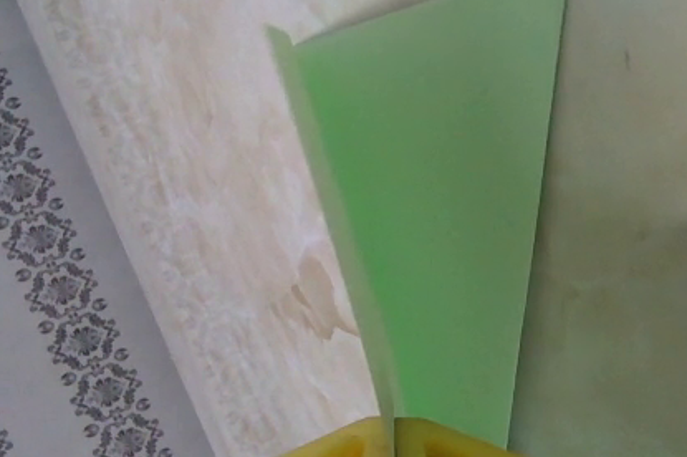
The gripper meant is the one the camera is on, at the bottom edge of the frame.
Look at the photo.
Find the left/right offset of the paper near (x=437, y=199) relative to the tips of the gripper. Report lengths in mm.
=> Right: 8 mm
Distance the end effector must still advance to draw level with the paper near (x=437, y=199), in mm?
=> 26 mm
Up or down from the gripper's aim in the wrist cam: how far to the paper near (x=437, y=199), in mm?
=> Up: 28 mm
